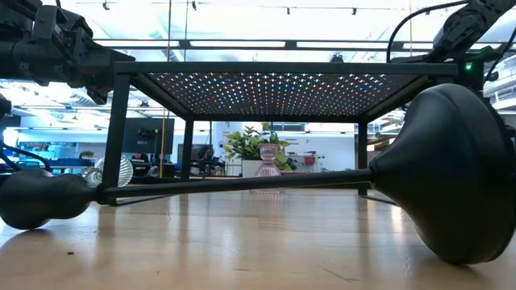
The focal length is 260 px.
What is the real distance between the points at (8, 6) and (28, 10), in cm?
2.4
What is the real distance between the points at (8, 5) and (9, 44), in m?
0.06
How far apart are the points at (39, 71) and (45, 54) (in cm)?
7.2
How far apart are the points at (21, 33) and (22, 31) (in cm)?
0.5
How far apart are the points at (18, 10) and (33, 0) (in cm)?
3.5
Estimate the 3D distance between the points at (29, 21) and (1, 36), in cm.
4.6
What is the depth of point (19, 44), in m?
0.37
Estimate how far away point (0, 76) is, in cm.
38.0
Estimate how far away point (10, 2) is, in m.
0.38
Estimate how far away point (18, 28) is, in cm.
38.9
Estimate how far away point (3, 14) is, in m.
0.37
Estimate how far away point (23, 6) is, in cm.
38.7
